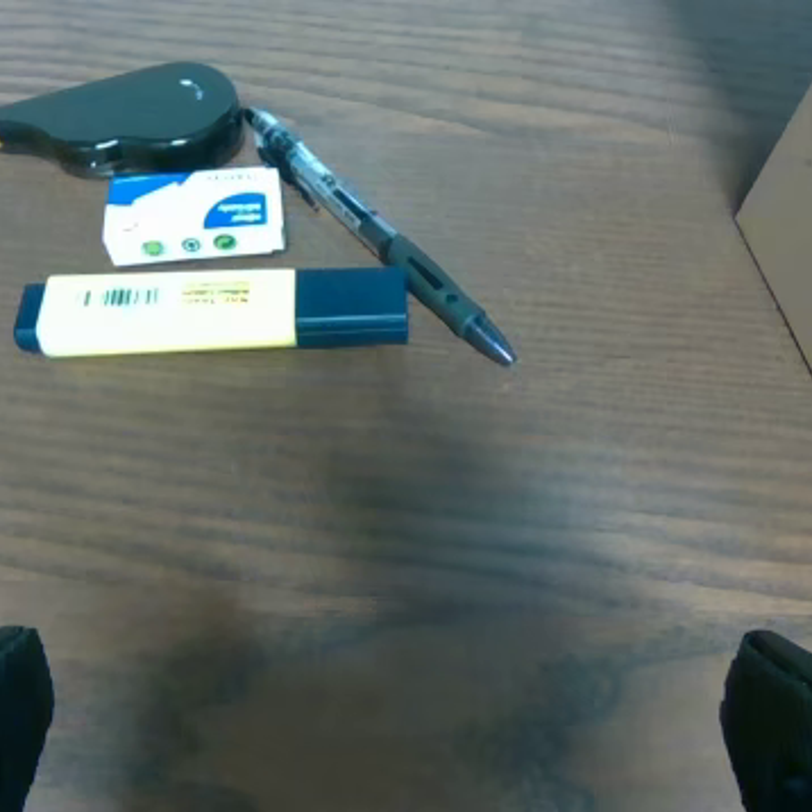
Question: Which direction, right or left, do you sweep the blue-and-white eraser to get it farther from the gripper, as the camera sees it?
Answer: left

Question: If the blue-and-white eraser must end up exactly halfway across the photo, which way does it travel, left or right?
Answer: right

